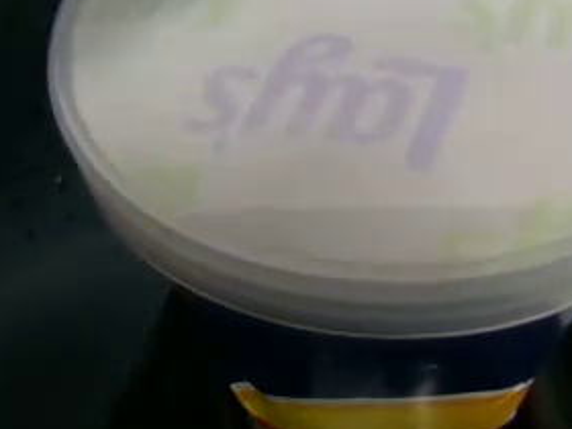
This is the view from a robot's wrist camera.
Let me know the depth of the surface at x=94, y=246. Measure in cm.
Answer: 39.6 centimeters.
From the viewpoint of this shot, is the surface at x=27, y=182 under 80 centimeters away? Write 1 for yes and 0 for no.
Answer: 1
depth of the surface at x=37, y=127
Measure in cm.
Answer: 35.8 centimeters.
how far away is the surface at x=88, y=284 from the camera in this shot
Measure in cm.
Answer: 37.5 centimeters.
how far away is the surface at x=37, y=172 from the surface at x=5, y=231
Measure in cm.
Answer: 3.8 centimeters.
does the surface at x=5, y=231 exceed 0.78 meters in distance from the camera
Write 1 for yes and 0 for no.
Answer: 0
